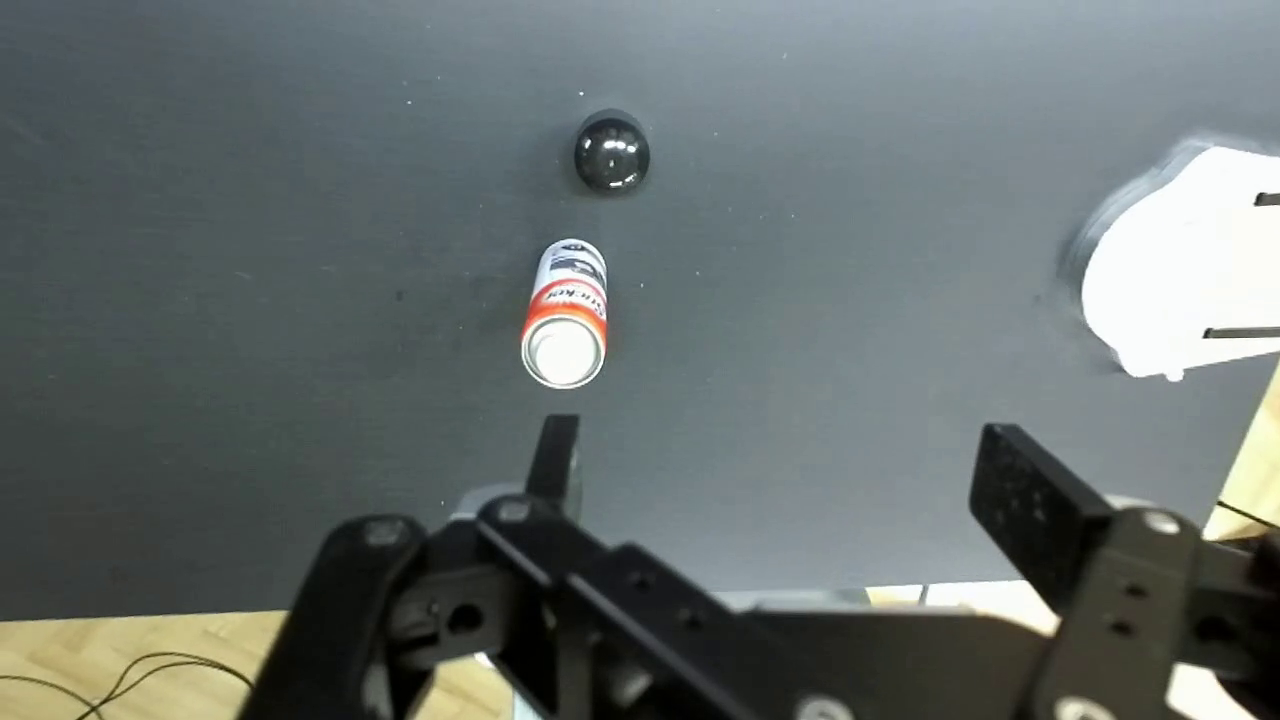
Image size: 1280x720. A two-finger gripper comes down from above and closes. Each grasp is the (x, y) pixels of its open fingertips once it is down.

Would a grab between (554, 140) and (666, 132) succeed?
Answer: Yes

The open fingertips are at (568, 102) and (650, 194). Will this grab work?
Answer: Yes

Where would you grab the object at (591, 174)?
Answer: [[560, 152], [661, 147]]

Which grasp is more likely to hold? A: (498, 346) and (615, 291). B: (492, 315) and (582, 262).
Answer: A

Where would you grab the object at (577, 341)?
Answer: [[507, 327], [621, 339]]

